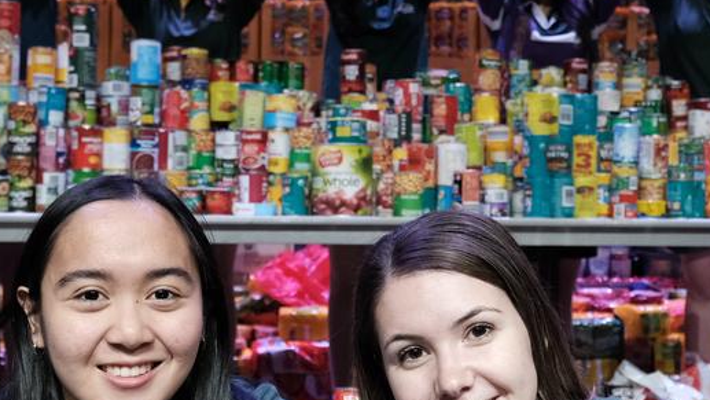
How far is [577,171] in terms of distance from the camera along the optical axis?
130 inches

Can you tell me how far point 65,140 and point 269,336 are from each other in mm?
1754

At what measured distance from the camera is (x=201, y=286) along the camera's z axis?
140 centimetres

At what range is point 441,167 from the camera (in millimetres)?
3214

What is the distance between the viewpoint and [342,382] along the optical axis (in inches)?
154

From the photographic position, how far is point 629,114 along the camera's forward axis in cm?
340

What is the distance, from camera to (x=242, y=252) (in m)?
6.21

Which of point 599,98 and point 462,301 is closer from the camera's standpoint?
point 462,301

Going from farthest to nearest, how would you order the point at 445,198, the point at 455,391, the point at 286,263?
the point at 286,263
the point at 445,198
the point at 455,391

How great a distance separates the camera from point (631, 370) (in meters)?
3.35

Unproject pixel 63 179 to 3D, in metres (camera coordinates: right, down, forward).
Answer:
(-0.80, -0.06, 3.15)

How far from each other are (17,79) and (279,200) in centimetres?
87

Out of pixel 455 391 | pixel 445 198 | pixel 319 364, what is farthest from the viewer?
pixel 319 364

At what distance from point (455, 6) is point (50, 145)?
3850mm

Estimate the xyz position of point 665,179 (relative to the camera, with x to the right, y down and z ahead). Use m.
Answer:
(0.90, -0.06, 3.36)

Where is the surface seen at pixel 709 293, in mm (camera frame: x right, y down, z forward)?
(1321, 351, 4278)

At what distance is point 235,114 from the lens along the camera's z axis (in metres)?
3.27

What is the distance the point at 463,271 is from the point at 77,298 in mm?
465

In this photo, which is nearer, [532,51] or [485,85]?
[485,85]

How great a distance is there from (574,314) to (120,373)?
11.4ft

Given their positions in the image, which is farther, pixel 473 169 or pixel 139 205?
pixel 473 169

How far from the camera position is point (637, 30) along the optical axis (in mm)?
6510

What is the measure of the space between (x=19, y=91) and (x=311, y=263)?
7.58ft
